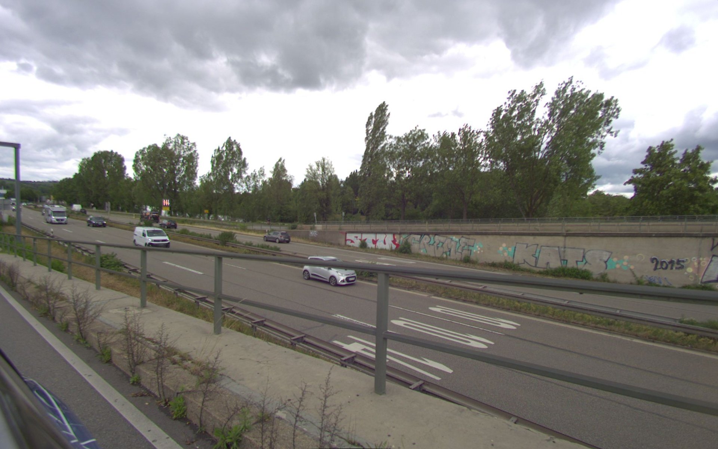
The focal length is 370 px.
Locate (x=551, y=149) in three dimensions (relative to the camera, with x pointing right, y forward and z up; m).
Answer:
(24.40, 45.98, 8.80)

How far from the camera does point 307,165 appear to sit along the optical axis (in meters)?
69.7

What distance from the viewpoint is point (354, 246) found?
147 ft

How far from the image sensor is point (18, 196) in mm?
27884

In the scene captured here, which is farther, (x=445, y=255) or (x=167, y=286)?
(x=445, y=255)

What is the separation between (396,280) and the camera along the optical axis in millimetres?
23128

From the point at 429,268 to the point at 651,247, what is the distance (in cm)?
1572

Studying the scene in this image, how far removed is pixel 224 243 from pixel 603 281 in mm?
32665

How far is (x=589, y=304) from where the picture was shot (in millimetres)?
20808

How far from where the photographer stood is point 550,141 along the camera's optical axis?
133 feet

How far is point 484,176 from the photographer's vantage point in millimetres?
41183

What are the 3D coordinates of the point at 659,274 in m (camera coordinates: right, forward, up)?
(21.29, 25.91, -3.42)

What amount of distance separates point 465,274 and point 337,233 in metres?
20.7

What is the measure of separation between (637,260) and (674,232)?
7172mm

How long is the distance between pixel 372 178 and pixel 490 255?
3125cm

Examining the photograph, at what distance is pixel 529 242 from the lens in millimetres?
31578

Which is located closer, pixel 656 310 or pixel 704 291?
pixel 656 310

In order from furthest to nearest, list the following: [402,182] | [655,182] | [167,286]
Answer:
[402,182] > [655,182] > [167,286]

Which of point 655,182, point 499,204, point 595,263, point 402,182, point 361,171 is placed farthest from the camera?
point 361,171

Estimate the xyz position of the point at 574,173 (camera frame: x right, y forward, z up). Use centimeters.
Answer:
(2444, 4124, 536)

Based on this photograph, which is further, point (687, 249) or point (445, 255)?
point (445, 255)

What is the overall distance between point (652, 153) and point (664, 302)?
18.2 metres

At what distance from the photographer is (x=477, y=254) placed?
34.6 metres
